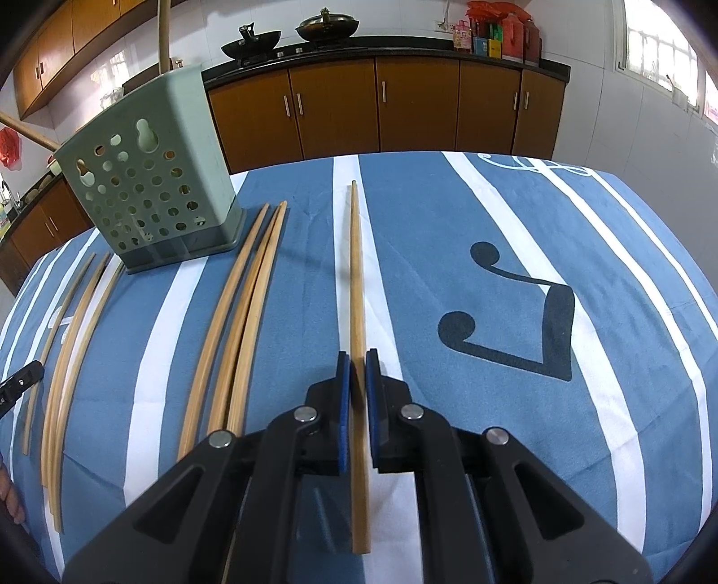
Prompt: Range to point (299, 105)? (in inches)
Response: approx. 39.6 inches

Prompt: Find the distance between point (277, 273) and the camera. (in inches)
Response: approx. 7.0 inches

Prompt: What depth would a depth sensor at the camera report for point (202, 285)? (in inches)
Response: approx. 6.9 inches

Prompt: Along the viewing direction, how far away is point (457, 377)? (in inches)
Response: approx. 4.8 inches

